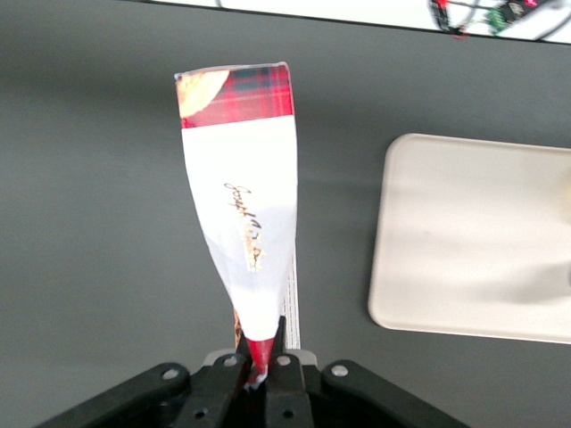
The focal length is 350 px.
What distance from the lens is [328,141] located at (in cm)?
46.4

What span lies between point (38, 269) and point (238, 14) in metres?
0.444

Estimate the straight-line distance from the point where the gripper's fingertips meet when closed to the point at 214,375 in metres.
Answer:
0.056

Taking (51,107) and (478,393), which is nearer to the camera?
(51,107)

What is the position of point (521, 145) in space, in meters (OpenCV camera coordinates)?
(0.312, -0.098, 0.460)

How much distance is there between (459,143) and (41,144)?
22.17 inches

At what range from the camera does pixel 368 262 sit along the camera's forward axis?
479 mm

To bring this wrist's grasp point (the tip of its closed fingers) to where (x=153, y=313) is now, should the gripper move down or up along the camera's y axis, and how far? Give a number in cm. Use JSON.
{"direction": "down", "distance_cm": 8.1}

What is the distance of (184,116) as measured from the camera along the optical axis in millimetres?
111

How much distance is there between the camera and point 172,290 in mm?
483

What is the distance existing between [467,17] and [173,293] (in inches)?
21.24

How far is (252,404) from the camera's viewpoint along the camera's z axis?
0.398ft

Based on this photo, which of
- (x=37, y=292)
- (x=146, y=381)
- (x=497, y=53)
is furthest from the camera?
(x=37, y=292)

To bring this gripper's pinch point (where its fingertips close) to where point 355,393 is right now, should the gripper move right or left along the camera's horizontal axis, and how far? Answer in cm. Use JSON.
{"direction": "right", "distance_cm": 3.1}

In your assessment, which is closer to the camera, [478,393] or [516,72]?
[516,72]

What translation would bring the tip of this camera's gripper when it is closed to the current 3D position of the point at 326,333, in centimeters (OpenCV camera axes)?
(6.7, 11.1, 32.5)

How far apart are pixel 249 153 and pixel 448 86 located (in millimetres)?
441

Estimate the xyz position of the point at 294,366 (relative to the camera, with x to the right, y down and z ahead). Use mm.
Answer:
(2, 48, 112)

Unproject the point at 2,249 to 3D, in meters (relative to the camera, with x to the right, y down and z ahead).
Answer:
(-0.398, 0.043, 0.480)

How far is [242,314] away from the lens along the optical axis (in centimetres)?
12.1

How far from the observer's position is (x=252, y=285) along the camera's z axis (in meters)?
0.117

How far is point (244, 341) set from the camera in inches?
5.10

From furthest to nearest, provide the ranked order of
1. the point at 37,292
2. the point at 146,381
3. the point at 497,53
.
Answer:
the point at 37,292 > the point at 497,53 > the point at 146,381

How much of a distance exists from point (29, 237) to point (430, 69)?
1.941ft

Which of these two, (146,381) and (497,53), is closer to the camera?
(146,381)

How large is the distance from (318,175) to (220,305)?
0.226 metres

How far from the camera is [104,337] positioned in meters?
0.491
